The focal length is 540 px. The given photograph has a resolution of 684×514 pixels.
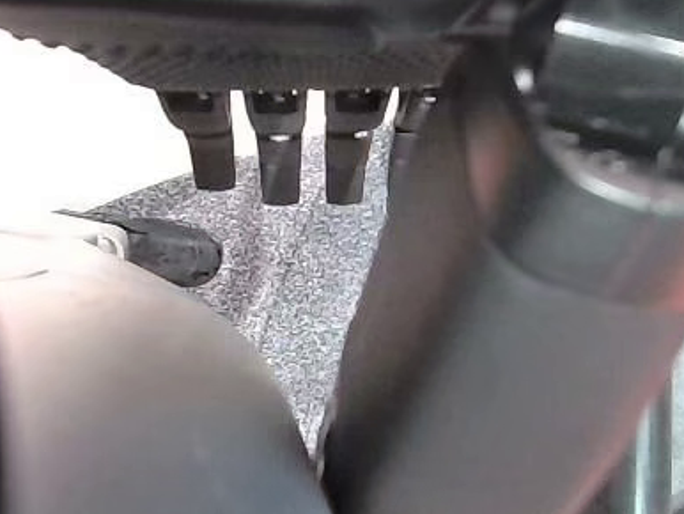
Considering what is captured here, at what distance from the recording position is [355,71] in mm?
73

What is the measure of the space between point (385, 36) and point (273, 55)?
0.02m

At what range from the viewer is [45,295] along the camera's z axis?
4.15 inches

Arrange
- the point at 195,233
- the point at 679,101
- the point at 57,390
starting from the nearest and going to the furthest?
the point at 679,101 → the point at 57,390 → the point at 195,233

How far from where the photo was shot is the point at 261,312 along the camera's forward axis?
0.60m

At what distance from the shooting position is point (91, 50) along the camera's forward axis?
0.07 meters

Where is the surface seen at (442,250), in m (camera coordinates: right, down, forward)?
(0.012, -0.001, 0.065)

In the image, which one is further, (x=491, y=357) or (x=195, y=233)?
(x=195, y=233)

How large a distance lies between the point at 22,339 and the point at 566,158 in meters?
0.08

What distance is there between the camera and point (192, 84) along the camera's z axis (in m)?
0.08

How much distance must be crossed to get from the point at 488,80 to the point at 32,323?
86 mm

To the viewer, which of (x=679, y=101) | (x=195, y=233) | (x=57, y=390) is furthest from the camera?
(x=195, y=233)

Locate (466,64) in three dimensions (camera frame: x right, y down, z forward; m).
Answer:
(0.014, -0.022, 0.061)

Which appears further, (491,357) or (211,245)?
(211,245)

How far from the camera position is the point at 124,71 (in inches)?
3.04

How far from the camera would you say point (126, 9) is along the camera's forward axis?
0.192 ft

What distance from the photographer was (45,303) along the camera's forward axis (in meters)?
0.10

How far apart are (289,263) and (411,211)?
541 millimetres

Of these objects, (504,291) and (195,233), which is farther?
(195,233)

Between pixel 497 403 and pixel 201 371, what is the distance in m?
0.05

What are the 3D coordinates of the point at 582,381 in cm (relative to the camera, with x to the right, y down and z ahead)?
(2.8, 1.5, 6.6)

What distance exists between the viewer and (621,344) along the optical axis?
0.06 meters

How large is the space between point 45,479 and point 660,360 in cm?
7.4
